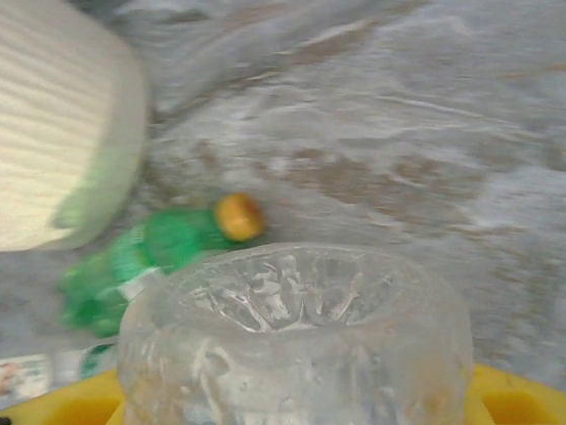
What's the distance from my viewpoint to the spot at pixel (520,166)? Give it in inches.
The depth is 7.7 inches.
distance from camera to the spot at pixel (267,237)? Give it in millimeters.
That's 272 millimeters.
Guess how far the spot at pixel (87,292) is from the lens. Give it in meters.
0.275 meters or so.
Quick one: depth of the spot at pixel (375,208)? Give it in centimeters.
It's 23.3 centimeters away.
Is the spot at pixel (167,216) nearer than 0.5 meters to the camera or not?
Yes
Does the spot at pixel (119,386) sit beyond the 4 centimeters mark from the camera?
Yes
